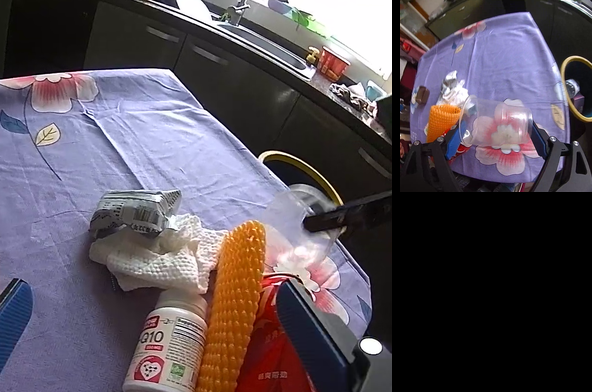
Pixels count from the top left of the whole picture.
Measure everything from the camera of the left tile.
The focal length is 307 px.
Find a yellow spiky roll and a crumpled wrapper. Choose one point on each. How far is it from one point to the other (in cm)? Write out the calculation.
Yellow spiky roll: pixel (232, 320), depth ≈ 18.2 cm
Crumpled wrapper: pixel (135, 214), depth ≈ 25.2 cm
Difference in the image plane ≈ 9.3 cm
Depth difference = 25.2 − 18.2 = 7.0 cm
Distance = √(difference in the image plane² + depth difference²) = √(9.3² + 7.0²) = 11.6 cm
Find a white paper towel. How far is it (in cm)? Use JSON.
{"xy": [160, 258], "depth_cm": 23.3}
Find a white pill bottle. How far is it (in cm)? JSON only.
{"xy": [166, 355], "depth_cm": 17.2}
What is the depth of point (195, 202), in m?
0.354
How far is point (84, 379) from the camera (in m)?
0.184
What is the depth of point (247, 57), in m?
0.810
